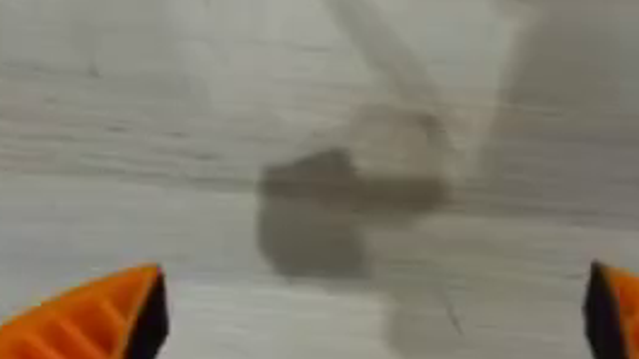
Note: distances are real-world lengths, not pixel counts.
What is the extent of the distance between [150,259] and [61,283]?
0.040 m

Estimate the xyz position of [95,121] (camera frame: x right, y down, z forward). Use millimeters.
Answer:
(-90, -23, 365)

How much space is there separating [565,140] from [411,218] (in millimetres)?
68

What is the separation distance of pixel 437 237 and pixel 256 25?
0.111m

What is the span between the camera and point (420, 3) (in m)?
0.344

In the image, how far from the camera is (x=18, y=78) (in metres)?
0.365

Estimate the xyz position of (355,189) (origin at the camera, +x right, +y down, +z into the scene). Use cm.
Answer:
(1.5, 0.4, 35.7)

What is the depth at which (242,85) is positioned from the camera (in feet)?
1.168

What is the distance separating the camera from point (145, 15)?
0.356m

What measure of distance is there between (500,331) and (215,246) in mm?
123

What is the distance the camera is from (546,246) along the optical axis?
35.1 cm

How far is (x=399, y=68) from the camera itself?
34.8 centimetres

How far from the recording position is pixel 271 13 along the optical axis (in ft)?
1.151

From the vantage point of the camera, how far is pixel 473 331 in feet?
1.180

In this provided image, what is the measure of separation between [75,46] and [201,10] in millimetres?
53

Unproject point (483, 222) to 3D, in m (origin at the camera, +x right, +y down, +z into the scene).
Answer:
(0.066, 0.018, 0.353)

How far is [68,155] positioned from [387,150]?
0.130m

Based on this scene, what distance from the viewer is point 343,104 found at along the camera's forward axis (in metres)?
0.353
